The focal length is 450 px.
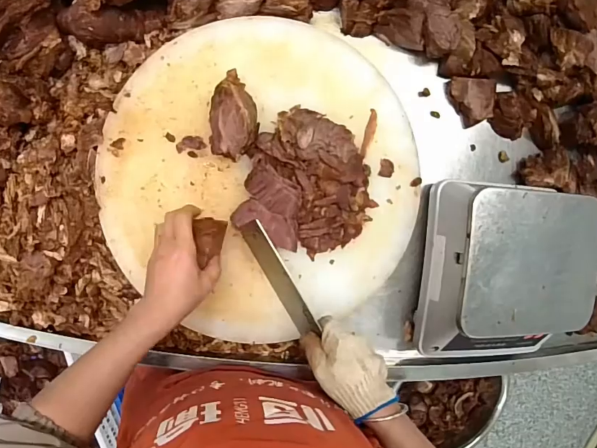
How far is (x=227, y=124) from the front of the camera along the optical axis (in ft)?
1.701

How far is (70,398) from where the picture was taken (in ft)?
1.207

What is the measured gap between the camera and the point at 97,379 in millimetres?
387

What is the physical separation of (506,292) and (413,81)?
33.2 cm

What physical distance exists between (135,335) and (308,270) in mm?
245

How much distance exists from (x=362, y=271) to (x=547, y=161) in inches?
13.25

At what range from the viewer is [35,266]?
1.725 ft

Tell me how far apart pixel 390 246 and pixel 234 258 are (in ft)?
0.685

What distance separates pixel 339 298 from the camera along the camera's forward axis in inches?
23.40

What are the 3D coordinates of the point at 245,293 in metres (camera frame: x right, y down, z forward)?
(-0.068, 0.091, 0.577)

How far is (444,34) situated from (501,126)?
0.169 metres

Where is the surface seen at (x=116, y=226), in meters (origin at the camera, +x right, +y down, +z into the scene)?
(-0.238, 0.006, 0.553)

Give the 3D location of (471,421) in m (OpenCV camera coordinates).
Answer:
(0.688, 0.741, 1.484)

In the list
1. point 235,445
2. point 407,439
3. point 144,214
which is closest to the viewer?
point 235,445

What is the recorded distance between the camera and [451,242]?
546 millimetres

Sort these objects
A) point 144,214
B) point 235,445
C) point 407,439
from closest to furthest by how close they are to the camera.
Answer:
point 235,445 < point 407,439 < point 144,214

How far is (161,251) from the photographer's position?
0.464 m

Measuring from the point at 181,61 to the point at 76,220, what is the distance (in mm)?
257

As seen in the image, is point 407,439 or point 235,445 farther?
point 407,439

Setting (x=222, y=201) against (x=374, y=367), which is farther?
(x=222, y=201)

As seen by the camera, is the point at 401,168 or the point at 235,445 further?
the point at 401,168

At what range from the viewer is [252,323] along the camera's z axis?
0.582 m

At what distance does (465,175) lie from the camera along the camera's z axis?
2.102 ft
